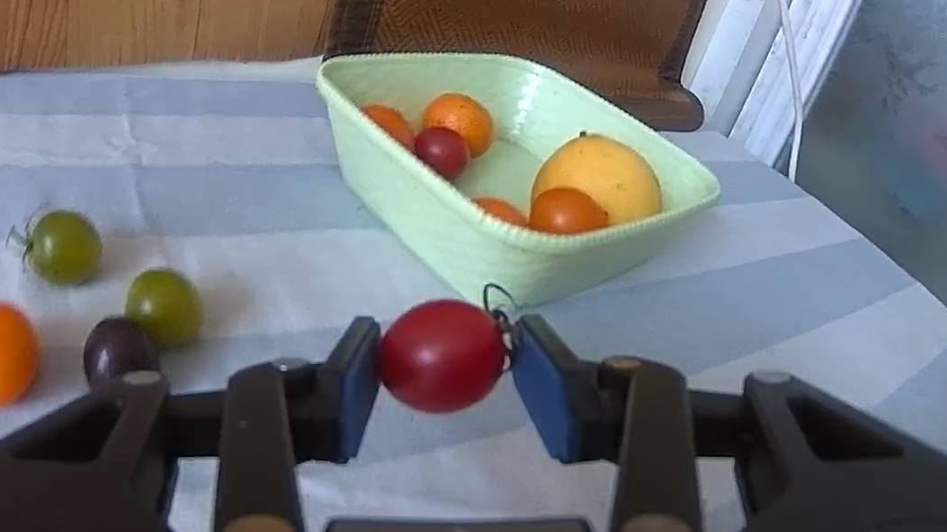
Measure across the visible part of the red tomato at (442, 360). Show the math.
True span: about 2.5 cm
Edges: (442, 300), (442, 413)
Apparent span = 413 - 300 = 113 px
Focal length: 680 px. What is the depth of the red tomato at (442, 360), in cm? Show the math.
Distance from the camera = focal length * true span / apparent span = 680 * 2.5 / 113 = 15.0 cm
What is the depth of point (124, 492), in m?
0.06
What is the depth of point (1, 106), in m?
0.32
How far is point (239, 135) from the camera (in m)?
0.36
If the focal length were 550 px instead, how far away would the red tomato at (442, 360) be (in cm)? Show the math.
Distance from the camera = focal length * true span / apparent span = 550 * 2.5 / 113 = 12.2 cm
